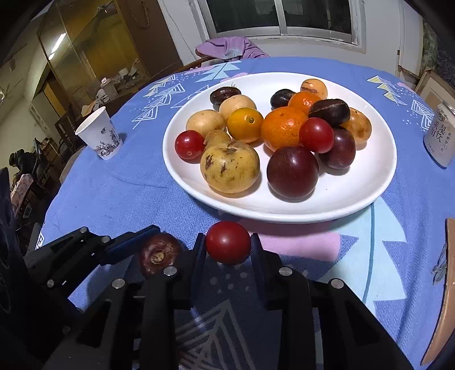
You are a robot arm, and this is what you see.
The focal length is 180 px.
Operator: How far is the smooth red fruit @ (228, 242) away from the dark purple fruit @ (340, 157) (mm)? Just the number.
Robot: 110
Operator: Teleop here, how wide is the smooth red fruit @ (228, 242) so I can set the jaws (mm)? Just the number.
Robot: 30
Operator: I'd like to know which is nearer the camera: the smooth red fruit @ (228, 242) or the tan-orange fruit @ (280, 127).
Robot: smooth red fruit
